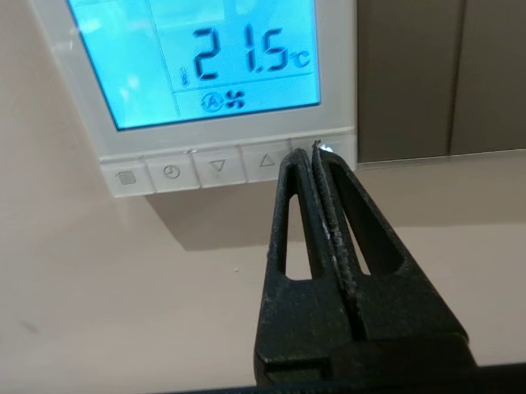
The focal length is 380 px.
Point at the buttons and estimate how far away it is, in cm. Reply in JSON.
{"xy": [229, 166], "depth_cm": 13.1}
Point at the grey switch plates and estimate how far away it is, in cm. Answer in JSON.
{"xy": [496, 56], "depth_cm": 11.1}
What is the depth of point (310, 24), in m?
0.105
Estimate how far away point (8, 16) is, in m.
0.123
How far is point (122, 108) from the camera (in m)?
0.120
